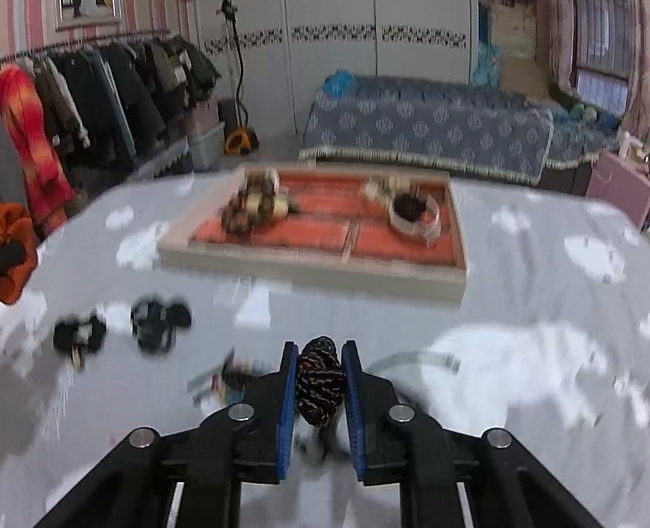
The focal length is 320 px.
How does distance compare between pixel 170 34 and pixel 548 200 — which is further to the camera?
pixel 170 34

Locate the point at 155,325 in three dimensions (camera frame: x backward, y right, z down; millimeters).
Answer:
(-237, -140, 51)

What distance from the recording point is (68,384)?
21.2 cm

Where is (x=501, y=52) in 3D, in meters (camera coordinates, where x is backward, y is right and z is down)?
(-2.557, 1.939, -2.313)

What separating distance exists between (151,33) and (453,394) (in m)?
2.787

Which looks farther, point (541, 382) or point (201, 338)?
point (201, 338)

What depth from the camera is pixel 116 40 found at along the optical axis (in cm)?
136.4

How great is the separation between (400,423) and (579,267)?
37.2 centimetres

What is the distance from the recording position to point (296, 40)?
9.198ft

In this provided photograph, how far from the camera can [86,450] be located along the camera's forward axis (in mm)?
165

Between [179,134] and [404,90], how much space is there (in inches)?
82.47

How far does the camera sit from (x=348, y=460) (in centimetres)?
17.4

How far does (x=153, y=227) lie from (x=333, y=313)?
1.019 ft

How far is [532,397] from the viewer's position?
0.190m

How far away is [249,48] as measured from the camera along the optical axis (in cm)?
286.4

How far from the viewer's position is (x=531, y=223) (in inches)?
14.97

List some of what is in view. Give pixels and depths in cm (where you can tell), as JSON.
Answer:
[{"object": "dark braided hair tie", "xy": [319, 382]}, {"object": "tray", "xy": [316, 267], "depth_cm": 29.1}]

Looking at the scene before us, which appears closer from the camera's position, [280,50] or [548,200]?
[548,200]
